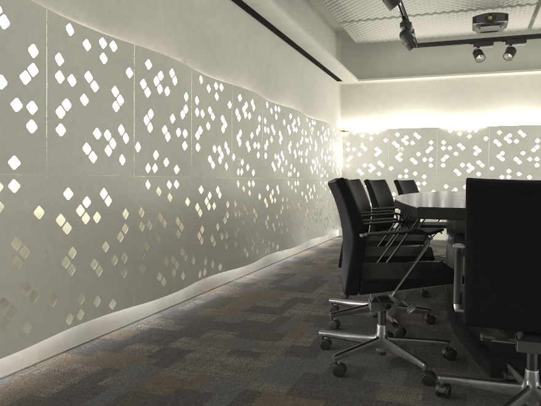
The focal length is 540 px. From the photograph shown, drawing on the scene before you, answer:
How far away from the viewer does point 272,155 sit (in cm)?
456

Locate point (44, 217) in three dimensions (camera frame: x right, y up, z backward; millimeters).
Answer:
(-888, -59, -2122)

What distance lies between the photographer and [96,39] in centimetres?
242

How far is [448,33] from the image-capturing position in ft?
21.0

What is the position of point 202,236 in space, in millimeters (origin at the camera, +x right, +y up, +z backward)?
(-427, -213, -3412)

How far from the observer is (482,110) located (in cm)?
668

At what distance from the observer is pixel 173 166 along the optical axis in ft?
10.1

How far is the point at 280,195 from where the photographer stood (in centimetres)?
478

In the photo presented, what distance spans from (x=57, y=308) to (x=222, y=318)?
953 millimetres

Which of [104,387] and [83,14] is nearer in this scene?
[104,387]

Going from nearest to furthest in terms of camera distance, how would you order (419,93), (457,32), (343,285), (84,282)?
(343,285) < (84,282) < (457,32) < (419,93)

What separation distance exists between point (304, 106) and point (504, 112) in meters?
2.65

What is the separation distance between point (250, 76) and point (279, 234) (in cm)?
142

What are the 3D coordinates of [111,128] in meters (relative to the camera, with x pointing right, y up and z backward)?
(-0.74, 0.35, -2.49)

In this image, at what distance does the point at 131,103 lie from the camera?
264 cm

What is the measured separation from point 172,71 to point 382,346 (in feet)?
6.28

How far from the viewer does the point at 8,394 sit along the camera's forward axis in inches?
73.6

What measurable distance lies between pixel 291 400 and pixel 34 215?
1.18 meters

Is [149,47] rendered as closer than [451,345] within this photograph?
No

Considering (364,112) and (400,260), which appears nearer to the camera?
(400,260)

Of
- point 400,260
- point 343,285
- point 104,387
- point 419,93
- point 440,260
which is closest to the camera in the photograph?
point 104,387

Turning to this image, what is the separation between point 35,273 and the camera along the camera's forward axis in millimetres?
2083

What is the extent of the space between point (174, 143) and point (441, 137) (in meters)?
4.55
